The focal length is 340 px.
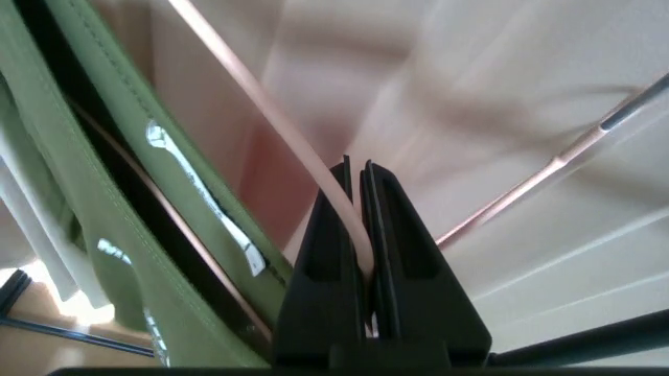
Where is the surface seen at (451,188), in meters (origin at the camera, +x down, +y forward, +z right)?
(-0.003, 0.475, 0.164)

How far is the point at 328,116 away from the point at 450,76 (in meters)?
0.127

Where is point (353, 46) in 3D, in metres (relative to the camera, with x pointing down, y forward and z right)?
(-0.124, 0.290, 0.018)

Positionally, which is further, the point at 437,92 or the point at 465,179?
the point at 465,179

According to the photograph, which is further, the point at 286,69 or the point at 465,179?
the point at 465,179

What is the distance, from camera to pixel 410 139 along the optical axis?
394 millimetres

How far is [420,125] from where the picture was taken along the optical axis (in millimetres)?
376

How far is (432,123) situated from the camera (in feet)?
1.227

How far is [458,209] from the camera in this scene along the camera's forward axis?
52.0 centimetres

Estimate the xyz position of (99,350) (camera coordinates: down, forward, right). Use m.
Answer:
(0.377, 0.795, -0.552)

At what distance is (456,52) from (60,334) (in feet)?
3.261

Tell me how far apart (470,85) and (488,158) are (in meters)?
0.125

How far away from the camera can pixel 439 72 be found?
316 millimetres

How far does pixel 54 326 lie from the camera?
780 mm

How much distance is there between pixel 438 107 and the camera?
0.353m

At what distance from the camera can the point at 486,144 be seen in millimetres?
400

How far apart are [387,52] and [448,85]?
0.075 m

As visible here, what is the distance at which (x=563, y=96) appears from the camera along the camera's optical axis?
13.21 inches

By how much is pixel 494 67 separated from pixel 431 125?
87 mm

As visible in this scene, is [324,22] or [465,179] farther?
[465,179]

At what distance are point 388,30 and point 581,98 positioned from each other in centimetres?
21.5
